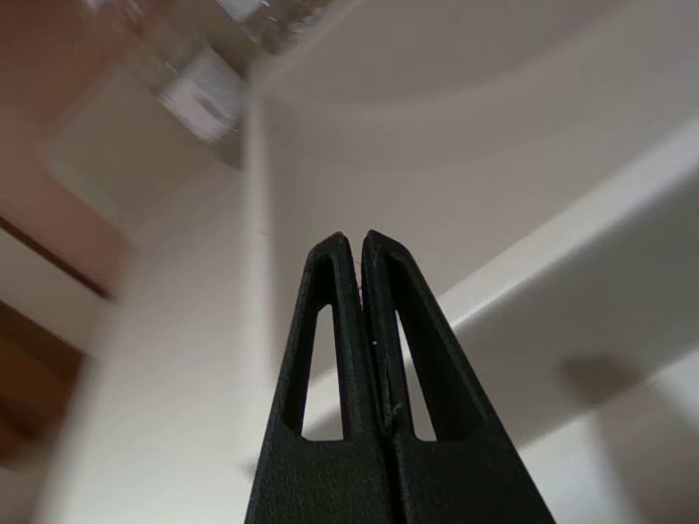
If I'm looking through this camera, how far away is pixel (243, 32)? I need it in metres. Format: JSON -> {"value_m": 0.507}
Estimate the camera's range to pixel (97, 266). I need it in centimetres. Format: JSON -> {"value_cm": 64.6}
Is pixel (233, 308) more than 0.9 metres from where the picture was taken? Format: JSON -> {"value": false}
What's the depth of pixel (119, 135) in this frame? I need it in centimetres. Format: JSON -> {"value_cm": 55.7}
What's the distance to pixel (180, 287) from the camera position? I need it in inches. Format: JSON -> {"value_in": 18.2}
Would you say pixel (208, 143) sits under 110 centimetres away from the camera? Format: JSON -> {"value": true}
